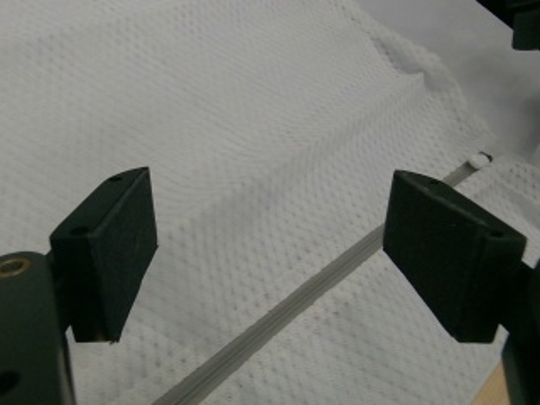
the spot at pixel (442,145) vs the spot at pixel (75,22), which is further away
The spot at pixel (442,145).
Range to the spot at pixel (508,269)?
Roughly 7.9 centimetres.
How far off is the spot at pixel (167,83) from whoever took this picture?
Roughly 23.7 centimetres.
